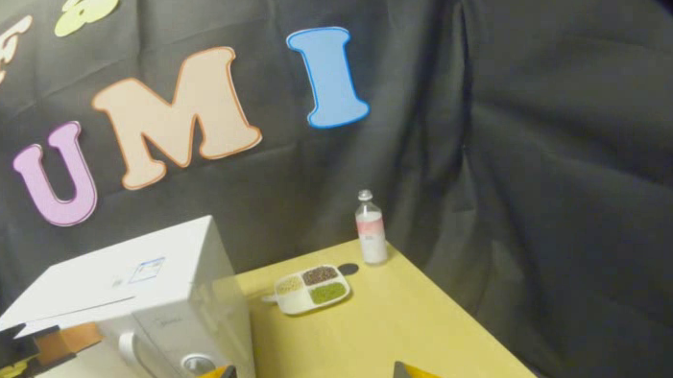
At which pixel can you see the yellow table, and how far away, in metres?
[358,351], 0.470 metres

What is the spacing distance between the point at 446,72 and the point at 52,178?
124.3cm

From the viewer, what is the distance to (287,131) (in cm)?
79.2

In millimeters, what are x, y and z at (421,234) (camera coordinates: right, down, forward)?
(285, 163, 983)

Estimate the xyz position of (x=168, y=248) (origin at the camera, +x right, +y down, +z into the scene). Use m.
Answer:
(-0.280, 0.104, 0.450)

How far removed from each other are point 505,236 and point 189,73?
1060mm

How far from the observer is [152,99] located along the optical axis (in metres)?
0.661

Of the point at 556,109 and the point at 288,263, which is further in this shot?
the point at 288,263

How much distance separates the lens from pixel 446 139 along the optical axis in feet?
3.047

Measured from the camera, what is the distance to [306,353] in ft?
1.590

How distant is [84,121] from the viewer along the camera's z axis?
61.4 centimetres

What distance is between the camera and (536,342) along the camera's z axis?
0.751 m

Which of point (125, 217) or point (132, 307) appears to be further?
point (125, 217)

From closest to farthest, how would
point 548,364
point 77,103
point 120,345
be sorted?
1. point 120,345
2. point 77,103
3. point 548,364

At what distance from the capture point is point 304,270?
802mm

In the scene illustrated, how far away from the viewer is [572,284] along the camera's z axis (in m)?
0.623

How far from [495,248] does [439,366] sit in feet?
2.180

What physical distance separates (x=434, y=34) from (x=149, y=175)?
949 millimetres
